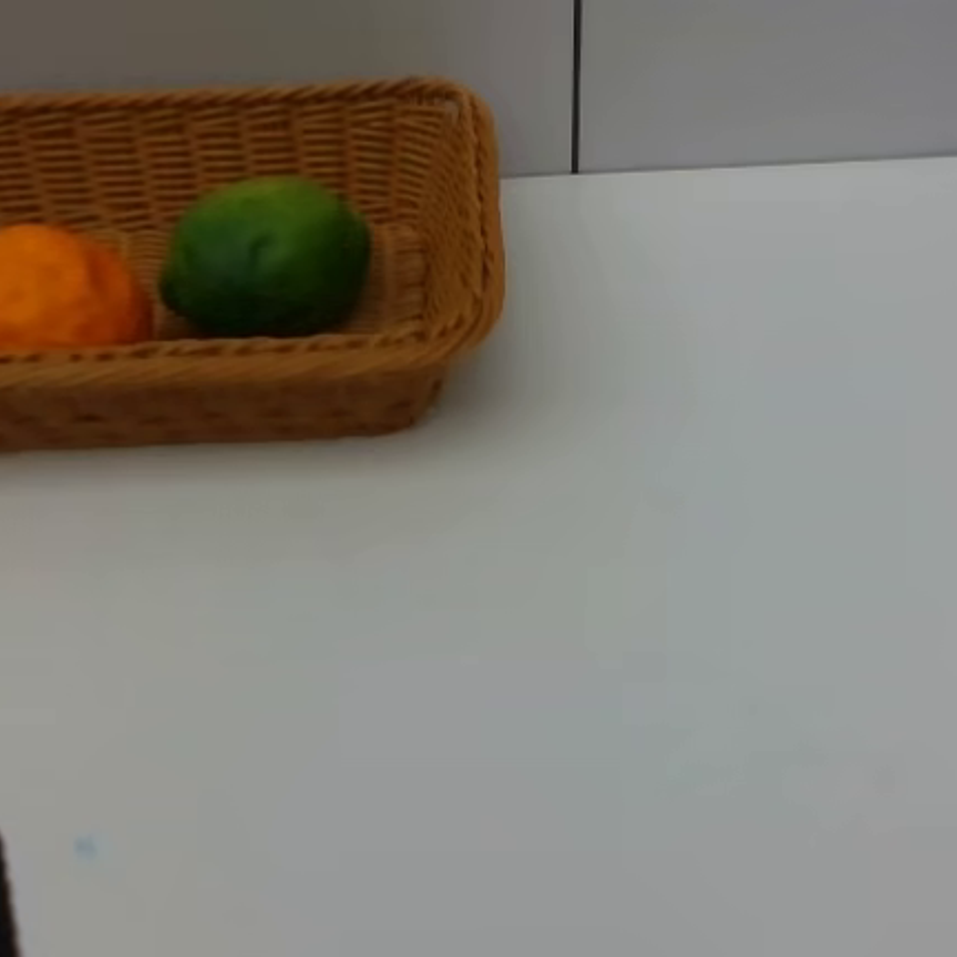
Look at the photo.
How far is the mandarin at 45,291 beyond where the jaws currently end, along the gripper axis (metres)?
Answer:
0.408
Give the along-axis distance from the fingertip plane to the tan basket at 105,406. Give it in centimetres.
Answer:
40.4
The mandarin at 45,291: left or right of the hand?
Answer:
left
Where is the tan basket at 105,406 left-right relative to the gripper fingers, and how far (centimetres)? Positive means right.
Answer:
-13.6
